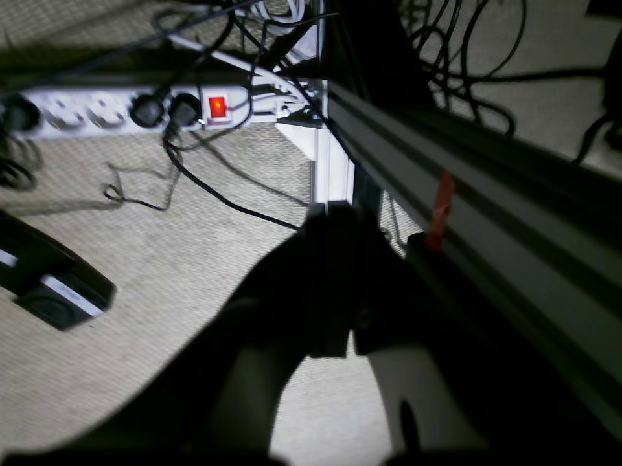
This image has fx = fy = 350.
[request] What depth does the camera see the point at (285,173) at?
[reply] The z-distance from the camera to the point at (285,173) is 62.5 cm.
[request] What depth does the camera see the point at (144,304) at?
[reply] The z-distance from the camera to the point at (144,304) is 70.3 cm.
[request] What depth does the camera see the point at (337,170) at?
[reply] The z-distance from the camera to the point at (337,170) is 56.3 cm.
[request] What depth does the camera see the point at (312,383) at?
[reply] The z-distance from the camera to the point at (312,383) is 93.3 cm.
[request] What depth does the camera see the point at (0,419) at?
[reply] The z-distance from the camera to the point at (0,419) is 77.8 cm.
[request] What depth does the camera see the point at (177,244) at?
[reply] The z-distance from the camera to the point at (177,244) is 65.3 cm.
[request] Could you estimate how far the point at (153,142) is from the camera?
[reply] In camera coordinates, the point at (153,142) has a depth of 55.5 cm.
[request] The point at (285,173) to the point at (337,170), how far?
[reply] The estimated distance from the point at (337,170) to the point at (285,173) is 10.6 cm.
